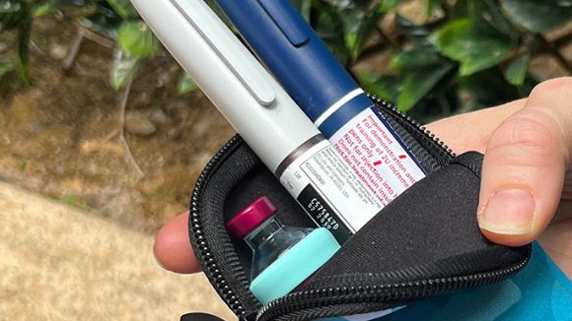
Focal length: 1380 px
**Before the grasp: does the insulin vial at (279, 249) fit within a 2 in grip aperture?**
Yep.

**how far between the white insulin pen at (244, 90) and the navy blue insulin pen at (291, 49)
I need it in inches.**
It comes to 0.8 in.

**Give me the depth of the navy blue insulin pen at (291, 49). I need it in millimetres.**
Maybe 370 mm.

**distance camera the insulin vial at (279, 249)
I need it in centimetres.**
Close to 35.7 cm.

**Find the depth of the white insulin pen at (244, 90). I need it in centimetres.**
Looks like 36.1 cm.

